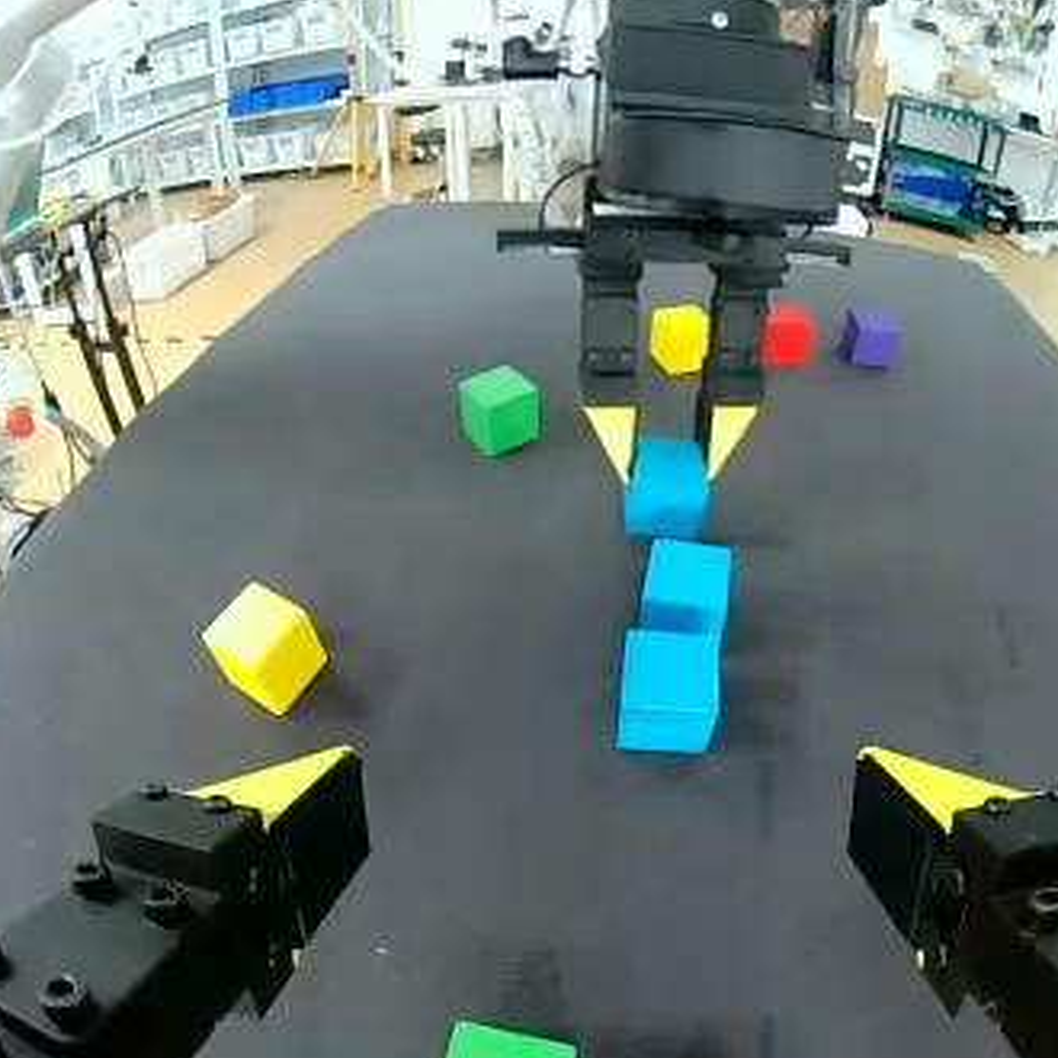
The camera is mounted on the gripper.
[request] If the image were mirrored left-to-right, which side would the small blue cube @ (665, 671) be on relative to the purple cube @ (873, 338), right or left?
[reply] right
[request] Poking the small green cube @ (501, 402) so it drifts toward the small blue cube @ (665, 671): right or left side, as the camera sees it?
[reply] left
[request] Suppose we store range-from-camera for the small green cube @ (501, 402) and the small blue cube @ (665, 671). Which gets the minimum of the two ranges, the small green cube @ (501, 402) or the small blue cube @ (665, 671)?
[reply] the small blue cube
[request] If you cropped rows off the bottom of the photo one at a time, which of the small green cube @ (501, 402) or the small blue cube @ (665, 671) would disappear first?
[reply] the small blue cube
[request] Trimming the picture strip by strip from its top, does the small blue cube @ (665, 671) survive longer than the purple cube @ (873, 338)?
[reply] yes
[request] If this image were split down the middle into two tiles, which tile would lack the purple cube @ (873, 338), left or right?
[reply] left
